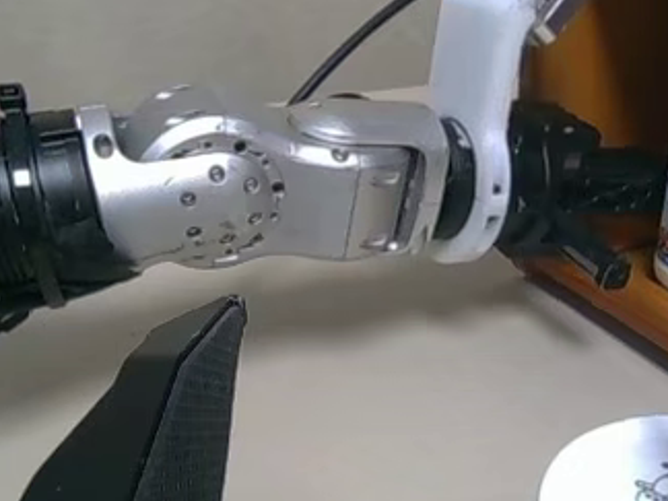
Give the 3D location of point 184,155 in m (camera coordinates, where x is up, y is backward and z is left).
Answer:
(0.029, -0.254, 0.045)

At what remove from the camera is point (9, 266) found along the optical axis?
248 mm

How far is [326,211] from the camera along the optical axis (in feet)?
0.903

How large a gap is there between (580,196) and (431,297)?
0.324 feet

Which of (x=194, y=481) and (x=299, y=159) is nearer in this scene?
(x=194, y=481)

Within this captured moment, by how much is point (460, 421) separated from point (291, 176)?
11.2 cm

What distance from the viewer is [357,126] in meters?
0.271

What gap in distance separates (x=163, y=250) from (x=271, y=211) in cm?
3.6

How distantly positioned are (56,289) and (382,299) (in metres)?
0.165

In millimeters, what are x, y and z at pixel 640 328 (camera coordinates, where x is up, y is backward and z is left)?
(-32, -324, -128)

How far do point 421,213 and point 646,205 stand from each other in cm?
10.4

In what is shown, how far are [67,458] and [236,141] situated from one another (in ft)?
0.621

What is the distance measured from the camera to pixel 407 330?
1.165 ft

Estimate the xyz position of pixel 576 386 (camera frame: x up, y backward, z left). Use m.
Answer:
(-0.054, -0.311, -0.096)

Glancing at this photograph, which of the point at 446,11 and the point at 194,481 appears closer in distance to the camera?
the point at 194,481

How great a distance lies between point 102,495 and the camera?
2.78 inches

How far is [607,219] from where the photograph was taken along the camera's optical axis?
347 mm

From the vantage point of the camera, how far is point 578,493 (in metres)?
0.130

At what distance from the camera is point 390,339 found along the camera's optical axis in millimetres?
351

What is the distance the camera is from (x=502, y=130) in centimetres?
28.2
